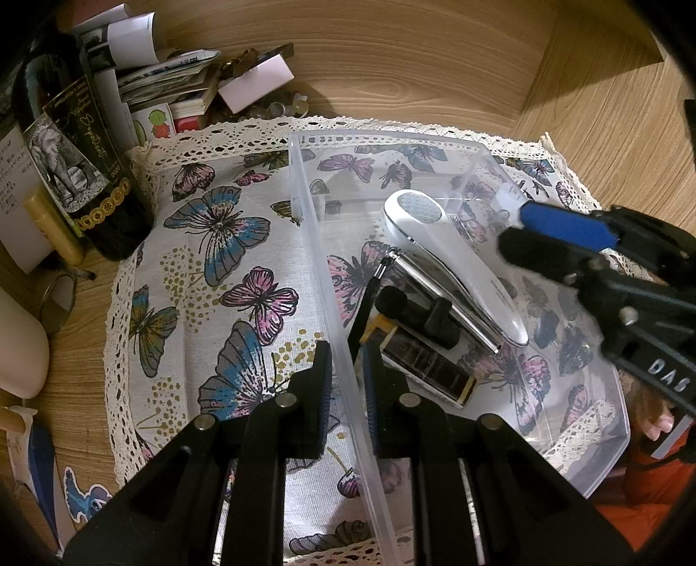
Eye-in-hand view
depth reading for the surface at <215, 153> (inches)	8.2
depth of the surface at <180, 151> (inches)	7.5
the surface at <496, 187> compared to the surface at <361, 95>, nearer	surface at <496, 187>
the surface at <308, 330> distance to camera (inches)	6.4
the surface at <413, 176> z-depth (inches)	7.9
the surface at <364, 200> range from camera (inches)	8.4
